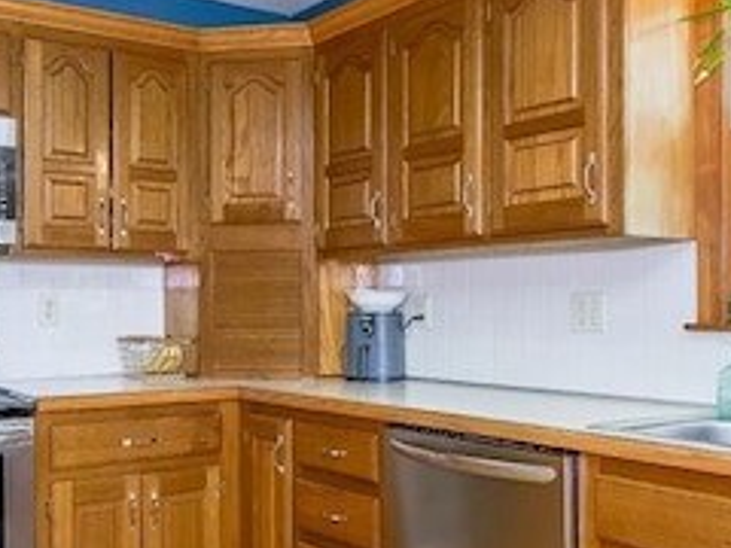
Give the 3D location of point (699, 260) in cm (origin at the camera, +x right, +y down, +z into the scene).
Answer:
(89, -3, 265)

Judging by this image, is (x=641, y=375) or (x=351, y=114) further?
(x=351, y=114)

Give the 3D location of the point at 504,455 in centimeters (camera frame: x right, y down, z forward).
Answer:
(32, 43, 225)

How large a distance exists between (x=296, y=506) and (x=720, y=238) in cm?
147

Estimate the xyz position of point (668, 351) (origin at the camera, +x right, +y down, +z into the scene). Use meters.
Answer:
(0.83, 0.22, 2.70)

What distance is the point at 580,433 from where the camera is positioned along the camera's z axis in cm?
209

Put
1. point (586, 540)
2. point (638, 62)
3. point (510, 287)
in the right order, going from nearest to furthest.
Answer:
point (586, 540) < point (638, 62) < point (510, 287)

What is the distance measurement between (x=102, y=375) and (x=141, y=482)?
2.13ft

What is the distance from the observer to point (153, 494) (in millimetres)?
2964

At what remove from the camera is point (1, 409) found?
265cm

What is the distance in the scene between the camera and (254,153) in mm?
3465

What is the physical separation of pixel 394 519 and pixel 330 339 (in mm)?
1058

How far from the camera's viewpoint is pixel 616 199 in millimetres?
2467

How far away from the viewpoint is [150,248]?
332 centimetres

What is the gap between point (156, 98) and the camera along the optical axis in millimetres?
3358

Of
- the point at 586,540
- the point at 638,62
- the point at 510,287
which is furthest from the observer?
the point at 510,287

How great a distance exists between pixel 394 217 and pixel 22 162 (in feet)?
4.09

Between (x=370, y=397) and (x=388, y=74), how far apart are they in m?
1.09

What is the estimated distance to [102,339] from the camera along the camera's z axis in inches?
139

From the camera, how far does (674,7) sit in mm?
2577

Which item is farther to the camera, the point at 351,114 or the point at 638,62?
the point at 351,114

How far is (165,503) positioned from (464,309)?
1228 millimetres

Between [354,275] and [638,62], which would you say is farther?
[354,275]
